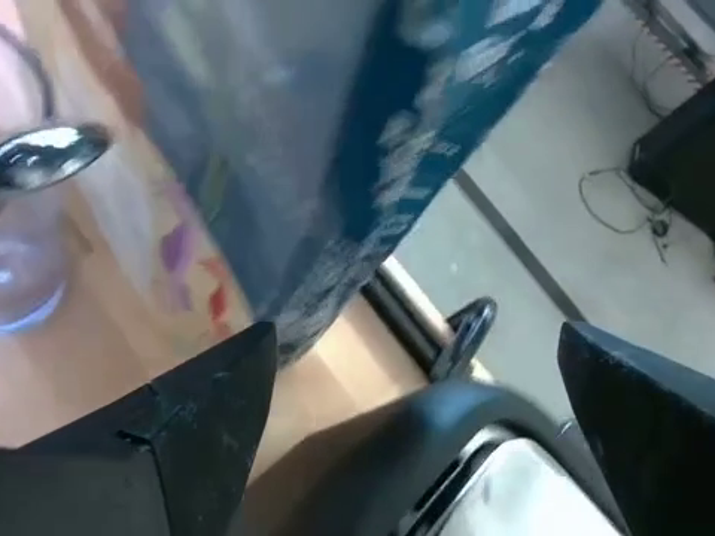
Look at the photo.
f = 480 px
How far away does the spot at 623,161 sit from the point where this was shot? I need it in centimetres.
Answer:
The camera is 207.3 cm from the spot at 623,161.
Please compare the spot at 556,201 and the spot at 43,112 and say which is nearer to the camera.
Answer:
The spot at 43,112 is in front.
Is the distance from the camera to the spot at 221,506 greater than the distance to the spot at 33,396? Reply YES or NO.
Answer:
NO
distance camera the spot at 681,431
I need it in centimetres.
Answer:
6.7 cm, roughly.
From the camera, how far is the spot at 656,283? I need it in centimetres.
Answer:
The camera is 177.5 cm from the spot at 656,283.
